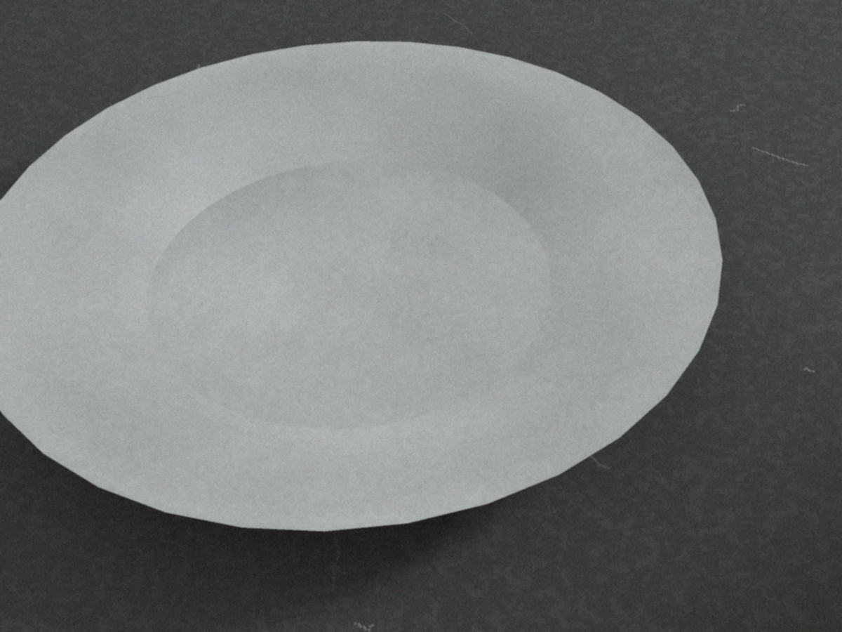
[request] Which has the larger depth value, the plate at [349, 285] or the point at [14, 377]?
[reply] It would be the plate at [349, 285].
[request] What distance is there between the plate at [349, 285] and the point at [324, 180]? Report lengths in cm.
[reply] They're about 4.2 cm apart.
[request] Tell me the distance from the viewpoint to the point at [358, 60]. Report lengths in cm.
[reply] Its depth is about 32.3 cm.
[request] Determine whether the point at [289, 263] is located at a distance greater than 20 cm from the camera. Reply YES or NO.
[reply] YES
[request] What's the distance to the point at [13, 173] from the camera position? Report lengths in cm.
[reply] The camera is 31.8 cm from the point at [13, 173].
